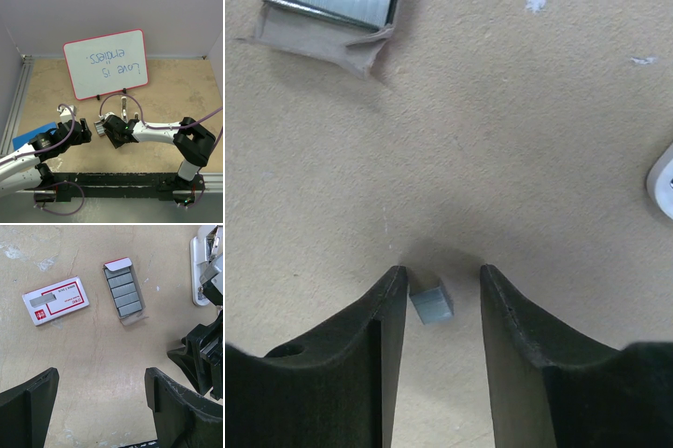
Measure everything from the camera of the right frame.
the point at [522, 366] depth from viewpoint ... 0.07 metres
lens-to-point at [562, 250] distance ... 0.15 metres
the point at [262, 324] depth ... 0.16 metres
